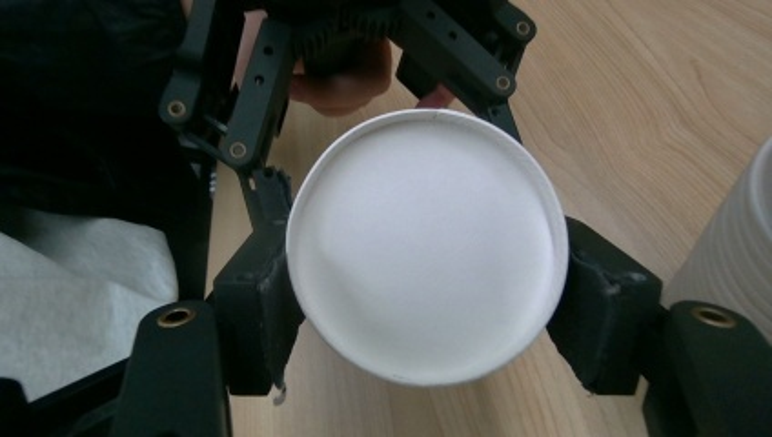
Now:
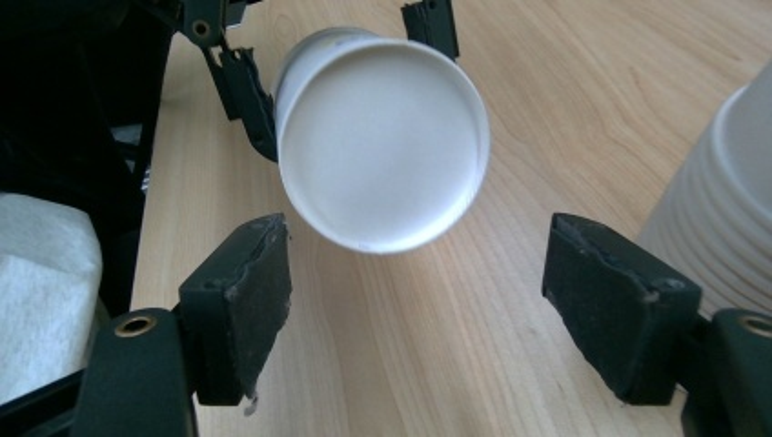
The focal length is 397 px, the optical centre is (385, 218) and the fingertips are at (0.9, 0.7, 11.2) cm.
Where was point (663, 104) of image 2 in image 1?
[730, 101]
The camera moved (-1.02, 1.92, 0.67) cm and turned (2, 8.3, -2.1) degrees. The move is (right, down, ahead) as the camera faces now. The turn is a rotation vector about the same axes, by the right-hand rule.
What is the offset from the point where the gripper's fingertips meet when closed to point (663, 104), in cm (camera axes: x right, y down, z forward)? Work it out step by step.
Same point in image 1: (730, 101)
Lens distortion: small
With the camera's turn undone = (730, 101) rotated by (-2, -8.3, 2.1) degrees = (641, 137)
Disparity in y = 137 - 104 = 33 px
Pixels from centre = 137 - 218 = -81 px
Depth = (focal length * move down - pixels from centre * move ahead) / disparity = (397 * 1.92 - (-81) * 0.67) / 33 = (762.24 - (-54.27)) / 33 = 816.51 / 33 = 24.7 cm
Right of the camera ~ 17.5 cm
Down from the camera ~ -7.1 cm
Offset = (right, down, depth) - fingertips = (17.5, -7.1, 24.7) - (0.9, 0.7, 11.2) = (16.6, -7.8, 13.5) cm
If I closed now, would that point be between the fingertips? no
